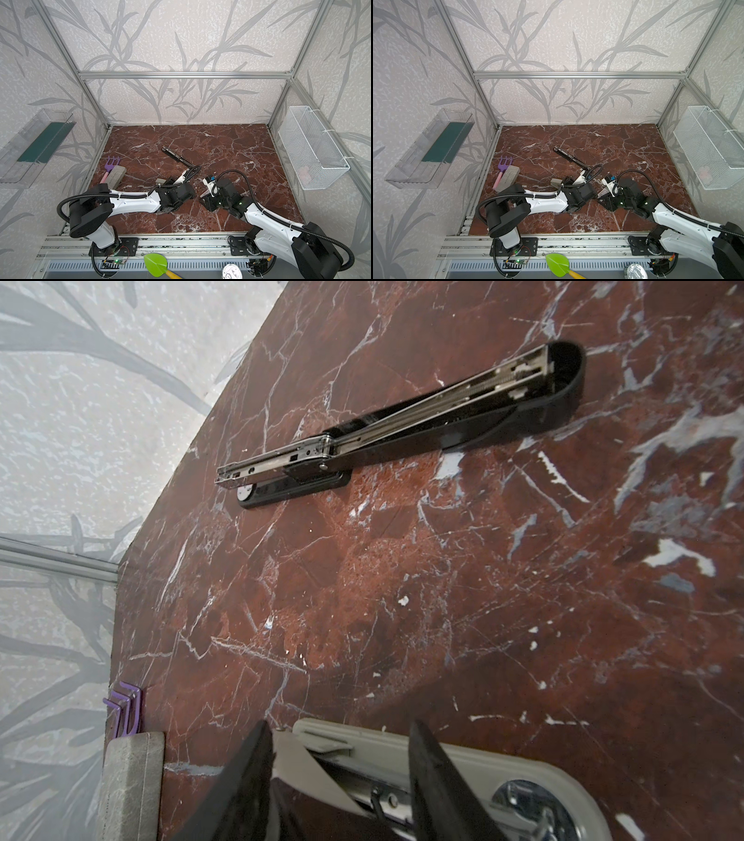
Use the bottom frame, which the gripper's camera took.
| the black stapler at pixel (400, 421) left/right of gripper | right |
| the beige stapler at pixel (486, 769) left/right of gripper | right |
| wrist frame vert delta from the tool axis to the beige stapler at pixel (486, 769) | down: 1.5 inches |
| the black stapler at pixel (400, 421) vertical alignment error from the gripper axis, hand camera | up: 2.9 inches |
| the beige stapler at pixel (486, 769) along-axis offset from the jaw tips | 0.6 inches |
